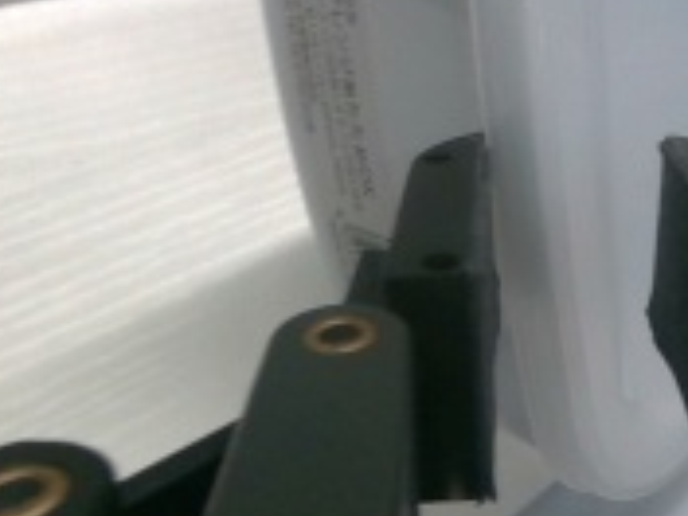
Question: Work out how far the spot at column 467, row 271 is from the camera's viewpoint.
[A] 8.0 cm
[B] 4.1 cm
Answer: [A] 8.0 cm

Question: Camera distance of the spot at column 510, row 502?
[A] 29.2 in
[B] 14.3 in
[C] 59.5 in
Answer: [B] 14.3 in

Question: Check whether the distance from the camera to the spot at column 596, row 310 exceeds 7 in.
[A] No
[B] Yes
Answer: [A] No

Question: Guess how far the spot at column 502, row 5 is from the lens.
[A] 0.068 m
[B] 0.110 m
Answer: [B] 0.110 m

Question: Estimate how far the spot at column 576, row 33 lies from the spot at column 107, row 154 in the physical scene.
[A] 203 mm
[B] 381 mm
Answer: [B] 381 mm

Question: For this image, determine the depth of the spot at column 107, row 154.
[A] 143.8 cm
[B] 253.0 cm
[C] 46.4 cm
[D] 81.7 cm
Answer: [C] 46.4 cm

